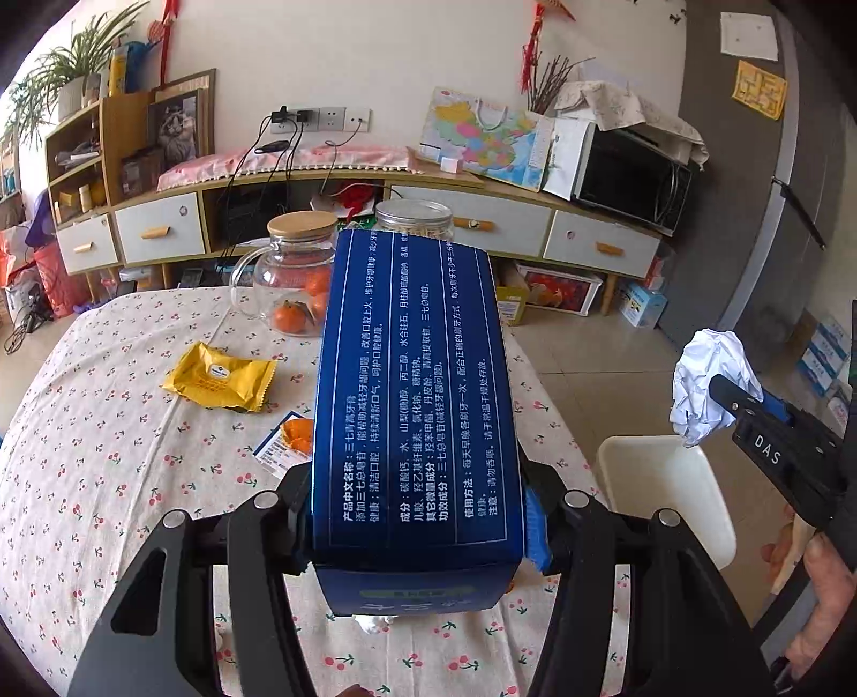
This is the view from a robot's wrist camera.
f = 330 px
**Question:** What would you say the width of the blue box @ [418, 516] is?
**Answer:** 0.057 meters

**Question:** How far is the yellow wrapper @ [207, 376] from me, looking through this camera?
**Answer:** 0.297 meters

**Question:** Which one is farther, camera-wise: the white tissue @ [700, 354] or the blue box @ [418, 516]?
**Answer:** The white tissue

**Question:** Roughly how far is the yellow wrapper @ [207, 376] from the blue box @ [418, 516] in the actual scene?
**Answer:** 0.317 meters

